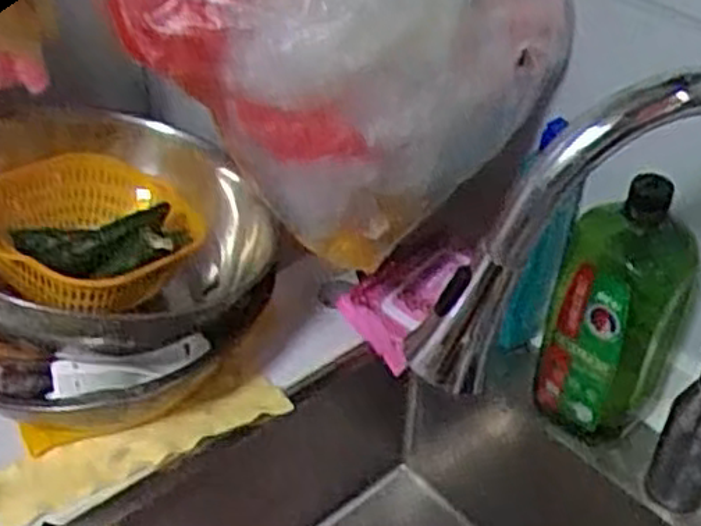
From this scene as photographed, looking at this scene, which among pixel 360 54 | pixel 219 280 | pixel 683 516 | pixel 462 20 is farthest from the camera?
pixel 219 280

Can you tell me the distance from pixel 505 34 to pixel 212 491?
1.575 ft

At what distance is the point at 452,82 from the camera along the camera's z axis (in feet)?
2.19

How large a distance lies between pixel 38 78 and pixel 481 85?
0.44m

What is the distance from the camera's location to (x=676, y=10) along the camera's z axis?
823mm

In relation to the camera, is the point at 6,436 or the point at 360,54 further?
the point at 6,436

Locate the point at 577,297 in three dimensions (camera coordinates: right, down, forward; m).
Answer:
(0.179, 0.027, 0.735)

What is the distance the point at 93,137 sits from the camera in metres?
0.92

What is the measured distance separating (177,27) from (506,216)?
0.25m

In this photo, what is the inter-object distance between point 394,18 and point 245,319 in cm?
30.2

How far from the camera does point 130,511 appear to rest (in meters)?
0.80

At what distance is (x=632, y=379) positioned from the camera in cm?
77.6

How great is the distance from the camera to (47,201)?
0.89 metres

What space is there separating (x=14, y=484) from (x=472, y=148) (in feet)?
1.53

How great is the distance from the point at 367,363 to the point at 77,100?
392mm

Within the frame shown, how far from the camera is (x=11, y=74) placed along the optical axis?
0.87 m

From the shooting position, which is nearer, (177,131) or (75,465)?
(75,465)

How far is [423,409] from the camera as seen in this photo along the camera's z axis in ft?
3.18

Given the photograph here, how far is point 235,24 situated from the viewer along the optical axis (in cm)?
59.3

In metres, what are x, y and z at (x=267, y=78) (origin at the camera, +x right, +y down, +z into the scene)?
(-0.055, -0.122, 0.618)

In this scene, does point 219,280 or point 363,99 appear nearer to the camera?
point 363,99

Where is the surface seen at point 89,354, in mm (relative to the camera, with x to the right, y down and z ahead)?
(-205, 72, 735)

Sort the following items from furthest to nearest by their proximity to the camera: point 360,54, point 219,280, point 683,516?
point 219,280 → point 683,516 → point 360,54
